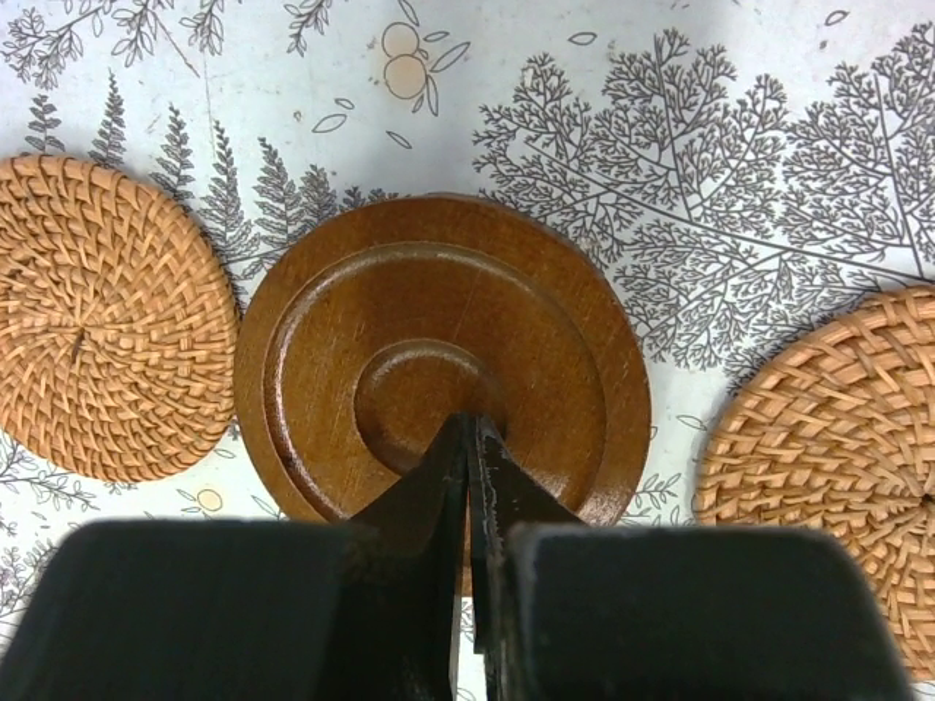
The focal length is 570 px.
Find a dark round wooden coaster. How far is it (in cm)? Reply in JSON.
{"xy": [420, 310], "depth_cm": 13.9}
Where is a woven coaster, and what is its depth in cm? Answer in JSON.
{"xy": [119, 317], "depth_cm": 16.0}
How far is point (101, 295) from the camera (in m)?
0.159
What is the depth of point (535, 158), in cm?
13.3
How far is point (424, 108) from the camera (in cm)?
13.4
